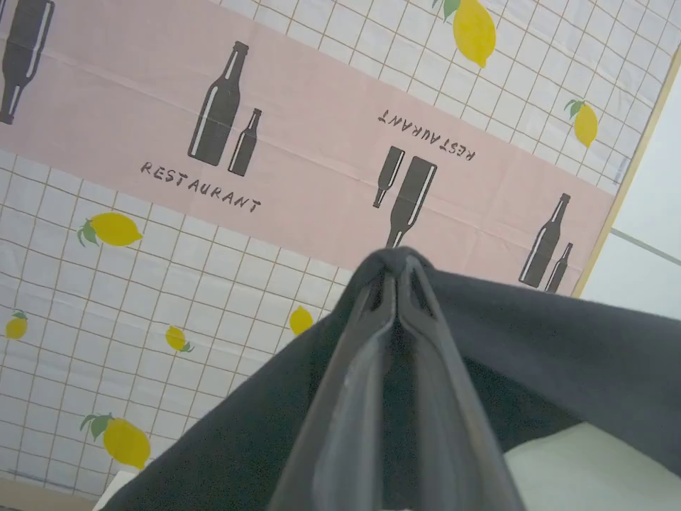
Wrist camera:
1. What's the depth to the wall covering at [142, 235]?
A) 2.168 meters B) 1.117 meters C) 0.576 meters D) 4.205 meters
C
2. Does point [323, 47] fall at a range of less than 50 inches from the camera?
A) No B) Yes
B
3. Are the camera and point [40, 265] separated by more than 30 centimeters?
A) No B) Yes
B
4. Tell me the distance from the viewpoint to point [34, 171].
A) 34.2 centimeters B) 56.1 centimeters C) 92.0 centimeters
B
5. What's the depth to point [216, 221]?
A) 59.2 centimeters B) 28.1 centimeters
A
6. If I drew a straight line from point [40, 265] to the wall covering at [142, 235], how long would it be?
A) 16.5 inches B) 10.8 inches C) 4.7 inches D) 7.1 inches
D
